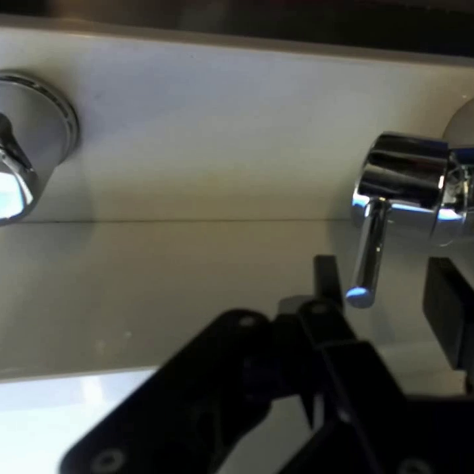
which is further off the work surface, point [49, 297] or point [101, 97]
point [49, 297]
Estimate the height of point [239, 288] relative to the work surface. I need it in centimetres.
5.5
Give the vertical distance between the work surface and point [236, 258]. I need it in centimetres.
3.3
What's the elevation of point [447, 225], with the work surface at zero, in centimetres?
7.9
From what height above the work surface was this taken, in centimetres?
23.1
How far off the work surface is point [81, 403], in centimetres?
10.0
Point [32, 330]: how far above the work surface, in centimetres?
7.5
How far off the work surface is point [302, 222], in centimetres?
0.0
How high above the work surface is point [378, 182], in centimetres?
6.5
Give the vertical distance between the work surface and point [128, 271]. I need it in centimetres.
4.0
